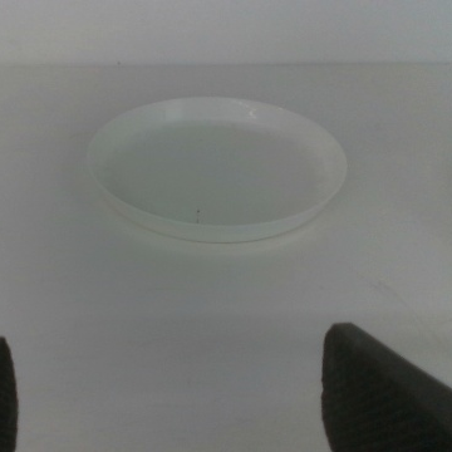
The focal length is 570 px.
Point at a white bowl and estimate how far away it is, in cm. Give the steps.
Location: (219, 168)
Edges: (89, 170), (345, 170)
Size in pixels = 345 - 89 = 256 px
Actual size: about 17.9 cm
Distance = focal length * actual size / size in pixels = 570 * 17.9 / 256 = 39.9 cm
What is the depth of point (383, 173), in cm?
41.8
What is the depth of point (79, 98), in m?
0.53
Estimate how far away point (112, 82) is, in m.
0.57
